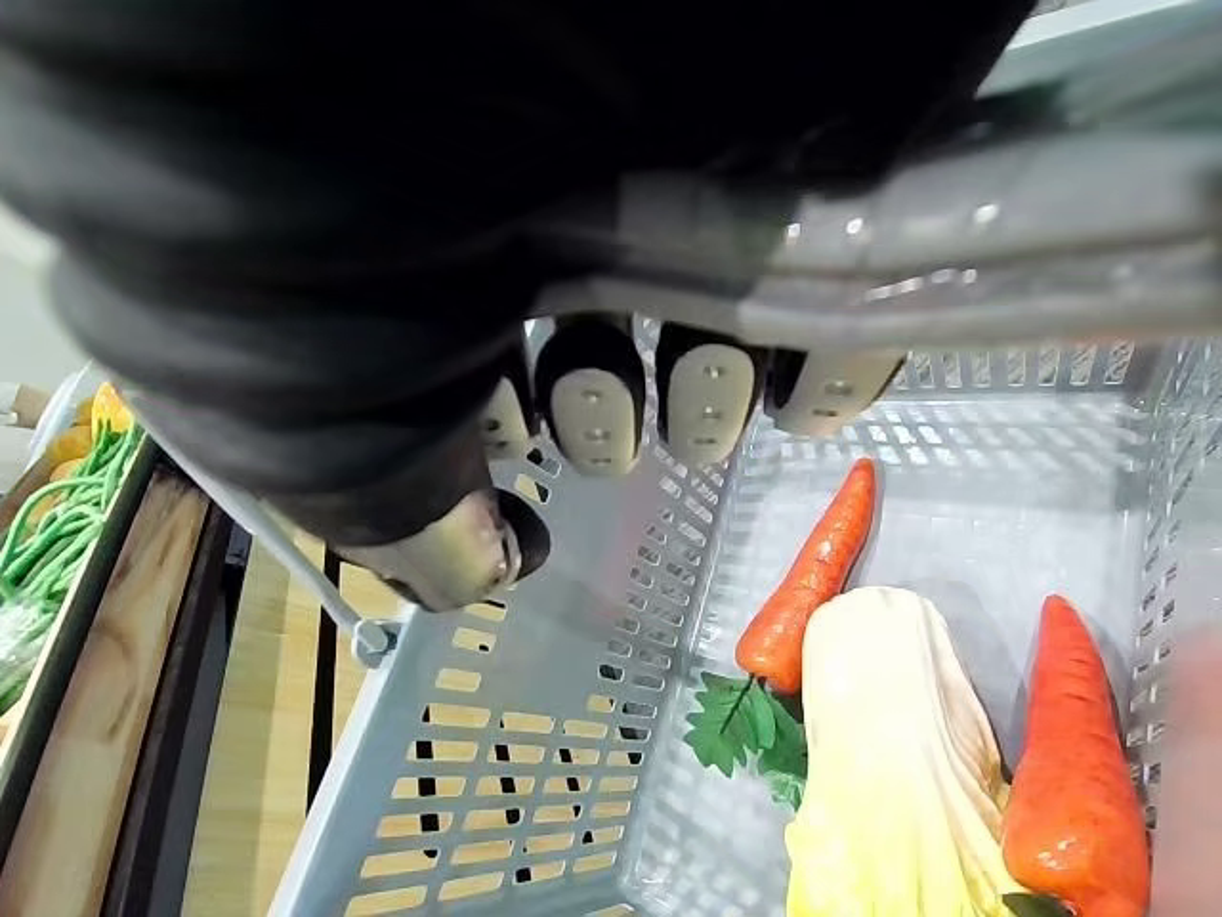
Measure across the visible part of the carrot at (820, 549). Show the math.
Physical span: about 12.1 cm
Opposite edges: (763, 677), (861, 459)
Span in pixels = sqrt((861 - 763)^2 + (677 - 459)^2) = 239 px
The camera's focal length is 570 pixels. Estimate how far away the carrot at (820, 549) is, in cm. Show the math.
Depth = focal length * physical span / span in pixels = 570 * 12.1 / 239 = 28.9 cm
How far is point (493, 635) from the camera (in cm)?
20.4
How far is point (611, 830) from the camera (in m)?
0.271
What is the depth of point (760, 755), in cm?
26.9
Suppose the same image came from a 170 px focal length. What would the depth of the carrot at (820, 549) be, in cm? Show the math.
Depth = focal length * physical span / span in pixels = 170 * 12.1 / 239 = 8.6 cm
